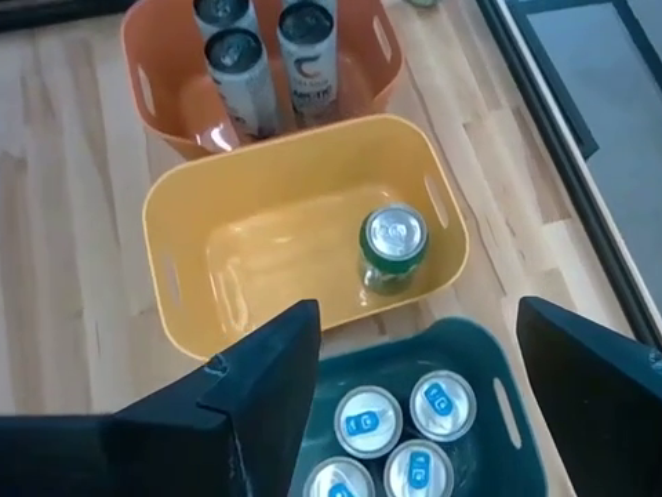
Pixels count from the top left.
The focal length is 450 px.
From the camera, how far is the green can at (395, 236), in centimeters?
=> approximately 40.0 cm
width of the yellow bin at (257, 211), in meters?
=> approximately 0.276 m
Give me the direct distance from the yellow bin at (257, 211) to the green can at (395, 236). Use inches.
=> approximately 7.7 in
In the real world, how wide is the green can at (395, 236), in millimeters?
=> approximately 57 mm
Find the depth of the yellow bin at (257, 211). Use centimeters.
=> approximately 51.6 cm
